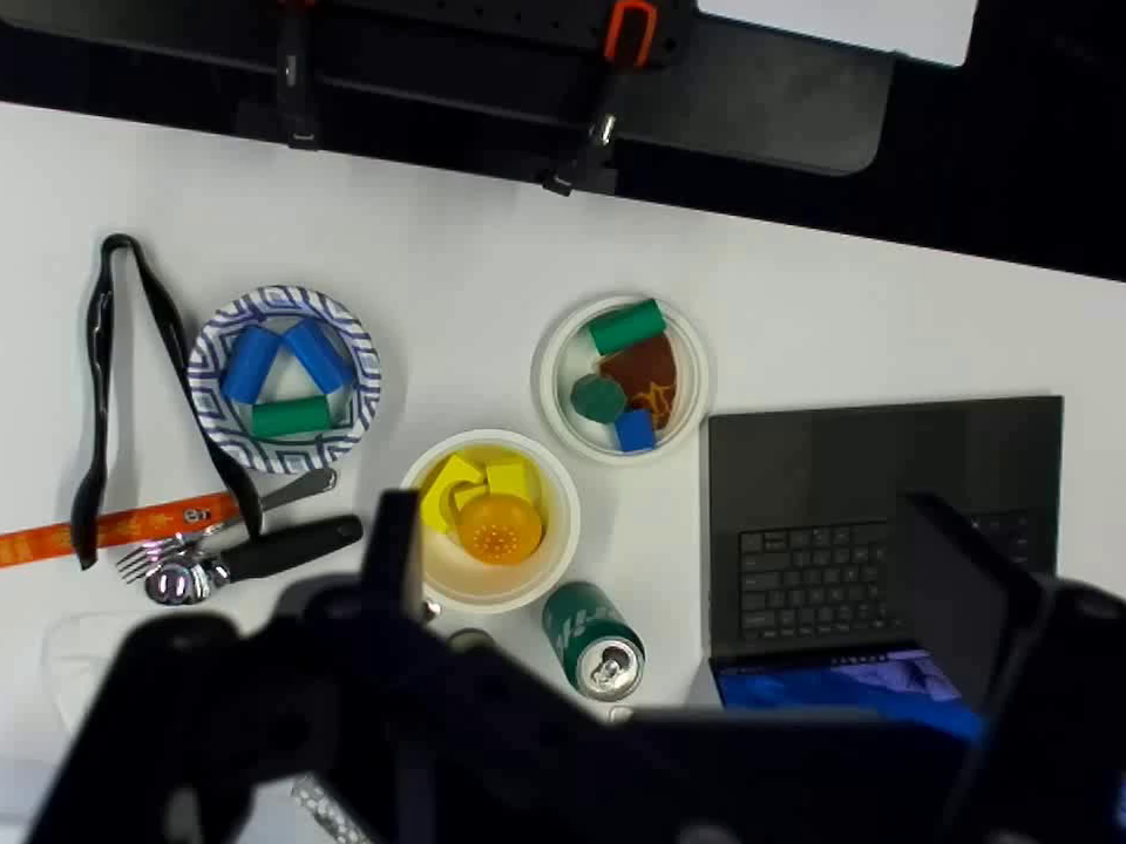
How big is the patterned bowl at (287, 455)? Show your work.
Physical size ≈ 14.8 cm
Edge pixels: (189, 380), (380, 380)
Apparent size = 380 - 189 = 191 px
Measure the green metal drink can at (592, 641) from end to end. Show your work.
Physical size ≈ 10.9 cm
Edge pixels: (557, 588), (627, 694)
Apparent size = √((627 - 557)² + (694 - 588)²) = 127 px
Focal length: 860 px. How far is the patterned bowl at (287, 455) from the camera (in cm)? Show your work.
Depth = focal length × physical size / apparent size = 860 × 14.8 / 191 = 66.6 cm
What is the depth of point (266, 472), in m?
0.729
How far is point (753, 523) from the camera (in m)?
0.789
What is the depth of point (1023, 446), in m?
0.813
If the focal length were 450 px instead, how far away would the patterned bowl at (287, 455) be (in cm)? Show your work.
Depth = focal length × physical size / apparent size = 450 × 14.8 / 191 = 34.9 cm
